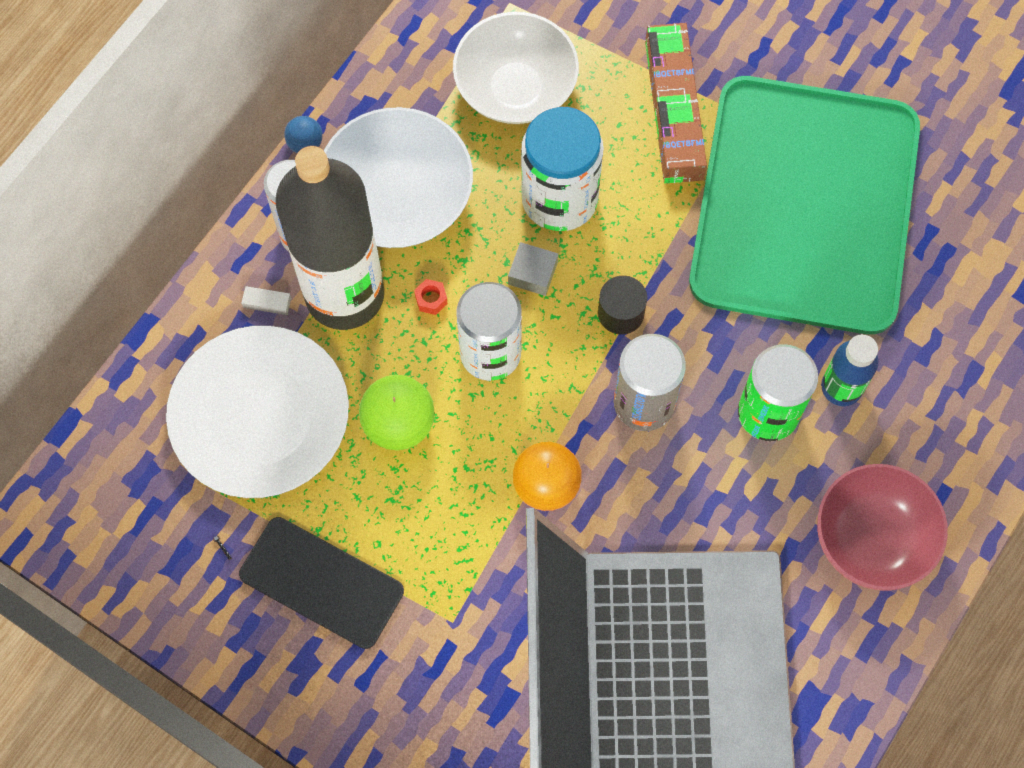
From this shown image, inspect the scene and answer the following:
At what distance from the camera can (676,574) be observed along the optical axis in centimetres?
170.2

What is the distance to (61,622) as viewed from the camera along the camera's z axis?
2.394 meters

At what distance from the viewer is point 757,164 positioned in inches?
73.68

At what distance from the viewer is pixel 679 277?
182.8 cm

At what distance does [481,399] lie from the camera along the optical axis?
1.781 meters

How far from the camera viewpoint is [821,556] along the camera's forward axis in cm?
172.1

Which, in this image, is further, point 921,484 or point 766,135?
point 766,135

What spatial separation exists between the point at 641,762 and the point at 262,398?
0.550m

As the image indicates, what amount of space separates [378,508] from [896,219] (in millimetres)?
656

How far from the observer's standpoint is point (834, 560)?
169.5 cm

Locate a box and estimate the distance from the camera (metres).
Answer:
(675, 103), 1.859 metres

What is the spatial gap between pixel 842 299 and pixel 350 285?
0.538 m

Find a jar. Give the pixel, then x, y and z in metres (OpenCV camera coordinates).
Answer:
(561, 168), at (0.051, -0.223, 1.719)

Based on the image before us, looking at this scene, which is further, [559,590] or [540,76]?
[540,76]

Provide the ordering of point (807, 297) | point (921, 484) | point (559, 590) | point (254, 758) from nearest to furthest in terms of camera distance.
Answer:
1. point (559, 590)
2. point (921, 484)
3. point (807, 297)
4. point (254, 758)

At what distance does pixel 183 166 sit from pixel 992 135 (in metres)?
0.928

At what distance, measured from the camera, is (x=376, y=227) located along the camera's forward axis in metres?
1.842

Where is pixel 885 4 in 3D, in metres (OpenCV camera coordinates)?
(0.437, -0.444, 1.945)

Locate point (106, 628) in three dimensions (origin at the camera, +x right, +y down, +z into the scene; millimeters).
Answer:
(-414, 250, 1698)
